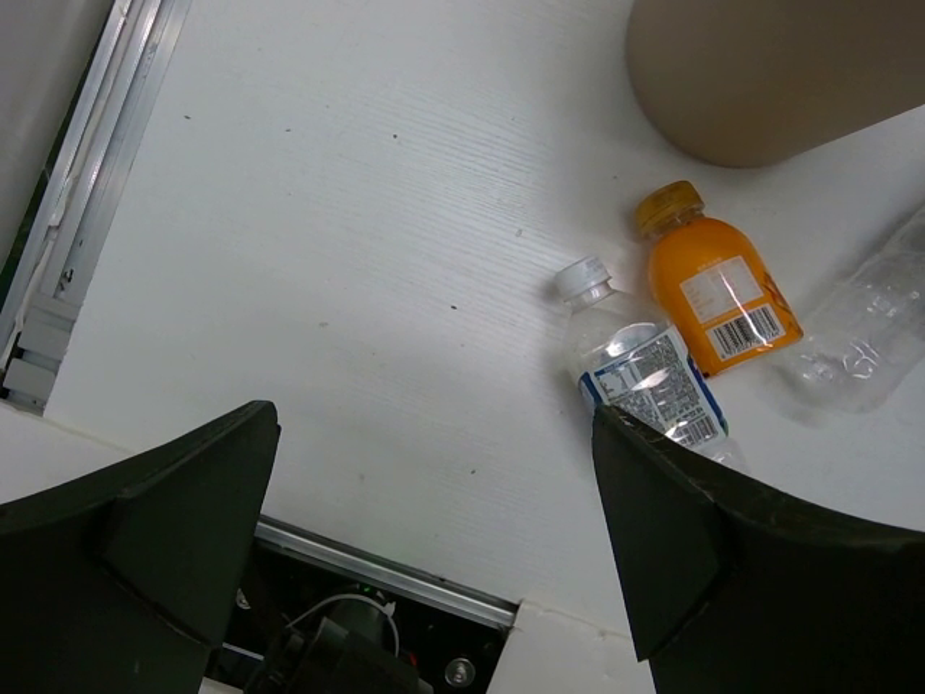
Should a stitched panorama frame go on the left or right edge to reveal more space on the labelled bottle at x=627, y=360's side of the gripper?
Right
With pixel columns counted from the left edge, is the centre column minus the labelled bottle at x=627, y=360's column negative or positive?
Negative
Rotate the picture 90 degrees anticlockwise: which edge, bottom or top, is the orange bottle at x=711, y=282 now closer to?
Top
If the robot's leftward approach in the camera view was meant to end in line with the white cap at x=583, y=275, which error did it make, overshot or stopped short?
Overshot
